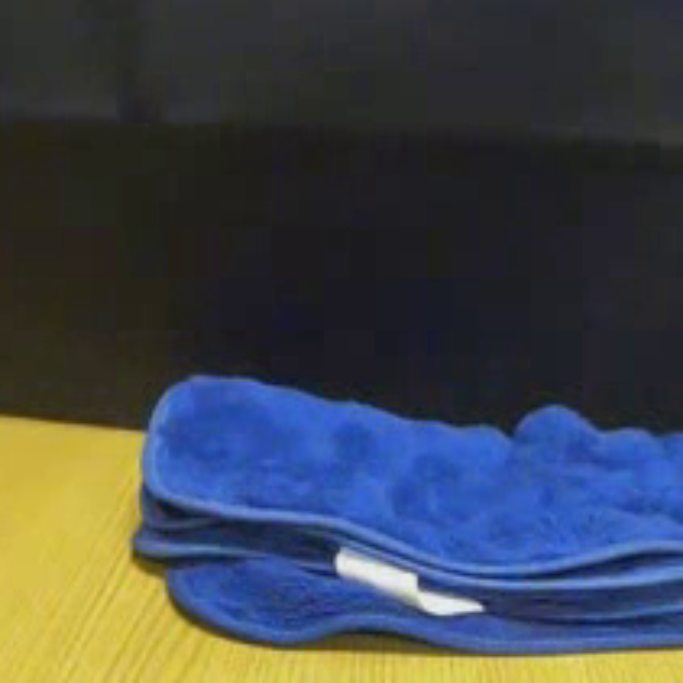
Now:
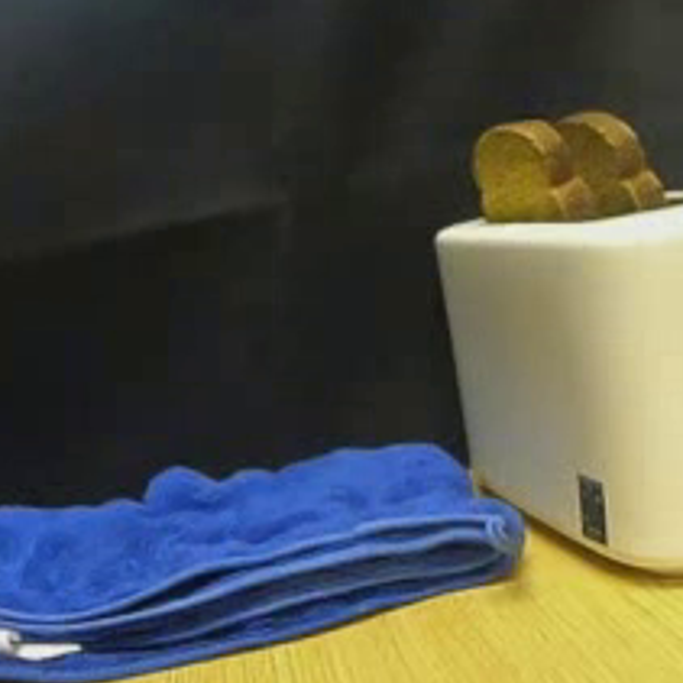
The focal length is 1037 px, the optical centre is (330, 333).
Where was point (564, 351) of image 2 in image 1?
out of view
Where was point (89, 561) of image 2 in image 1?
[491, 503]
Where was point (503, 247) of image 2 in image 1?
out of view
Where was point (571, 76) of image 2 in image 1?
out of view
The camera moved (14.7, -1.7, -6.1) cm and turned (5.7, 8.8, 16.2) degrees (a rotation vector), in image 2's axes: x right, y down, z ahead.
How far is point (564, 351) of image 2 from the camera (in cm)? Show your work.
In image 1: out of view, so can't triangulate
Depth ≈ 44.3 cm
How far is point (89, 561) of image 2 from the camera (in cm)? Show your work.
In image 1: (491, 503)
Lens distortion: too large to triangulate
Depth ≈ 49.3 cm
